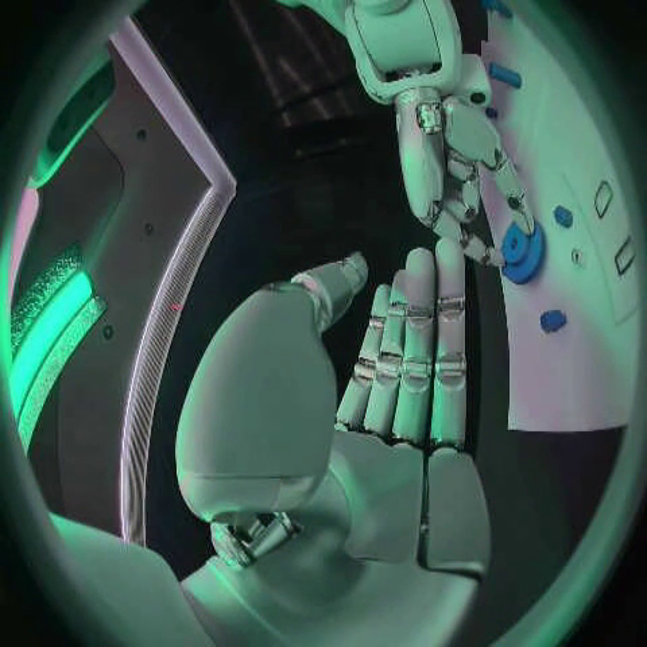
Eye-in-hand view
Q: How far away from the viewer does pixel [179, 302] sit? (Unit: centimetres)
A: around 117.7 cm
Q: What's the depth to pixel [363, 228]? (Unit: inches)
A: around 30.4 in
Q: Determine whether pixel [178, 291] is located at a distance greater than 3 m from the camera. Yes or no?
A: no
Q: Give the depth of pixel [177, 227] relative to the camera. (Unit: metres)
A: around 1.115 m
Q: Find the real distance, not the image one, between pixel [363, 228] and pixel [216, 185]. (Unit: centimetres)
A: around 147.9 cm
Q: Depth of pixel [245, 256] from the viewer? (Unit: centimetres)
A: around 103.5 cm
